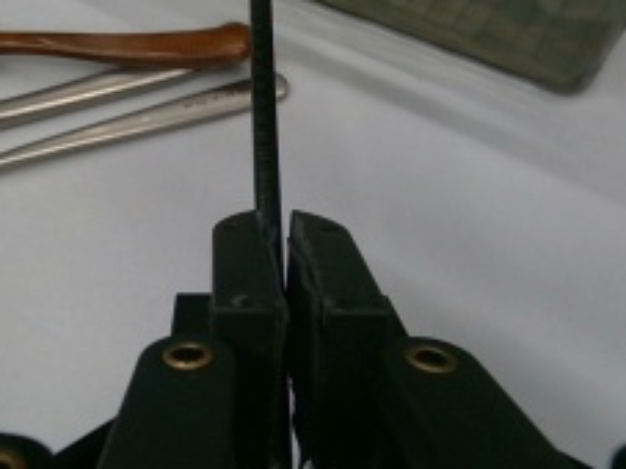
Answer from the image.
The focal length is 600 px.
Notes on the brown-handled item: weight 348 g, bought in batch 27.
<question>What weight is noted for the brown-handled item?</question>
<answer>Its noted weight is 348 g.</answer>
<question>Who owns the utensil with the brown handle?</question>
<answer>The photo doesn't show who owns it, so I can't tell.</answer>
<question>Farther one, the point at 310,233 or the spot at 260,92?</question>
<answer>The spot at 260,92</answer>
<question>Can you tell how far the point at 404,304 is from the camera (mm)? Roughly is fine.</question>
<answer>180 mm</answer>
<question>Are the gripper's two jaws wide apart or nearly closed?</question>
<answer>The two jaws are nearly closed, with only a narrow gap between them.</answer>
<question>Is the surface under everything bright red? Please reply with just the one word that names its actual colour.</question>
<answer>White.</answer>
